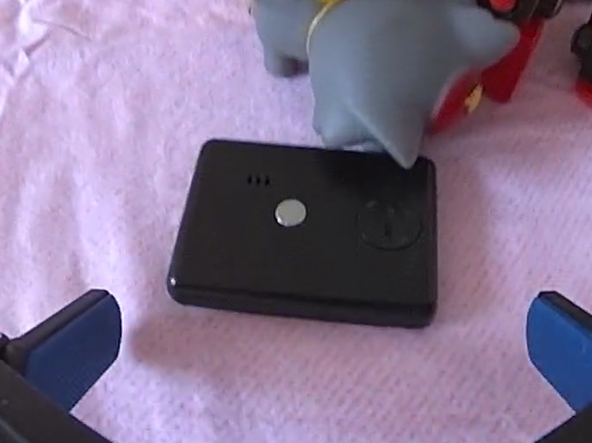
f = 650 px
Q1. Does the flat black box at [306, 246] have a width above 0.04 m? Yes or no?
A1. yes

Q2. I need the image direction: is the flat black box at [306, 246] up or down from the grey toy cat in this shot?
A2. down

